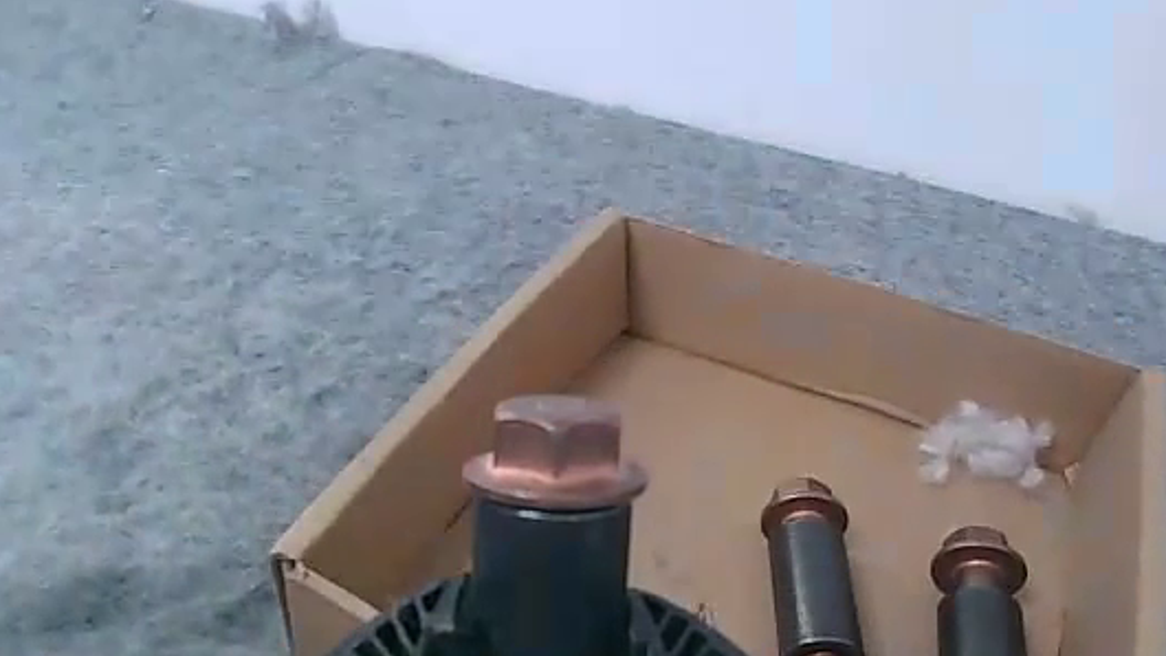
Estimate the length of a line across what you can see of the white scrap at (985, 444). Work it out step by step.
True span ≈ 1.8 cm
Opposite edges: (984, 476), (988, 410)
Span in pixels = sqrt((988 - 984)^2 + (476 - 410)^2) = 66 px
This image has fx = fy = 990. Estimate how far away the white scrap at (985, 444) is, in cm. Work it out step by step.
Depth = focal length * true span / span in pixels = 990 * 1.8 / 66 = 27.0 cm
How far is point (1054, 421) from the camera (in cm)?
26.4
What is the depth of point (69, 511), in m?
0.247
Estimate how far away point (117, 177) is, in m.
0.376
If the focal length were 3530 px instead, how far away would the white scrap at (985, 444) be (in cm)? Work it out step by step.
Depth = focal length * true span / span in pixels = 3530 * 1.8 / 66 = 96.3 cm
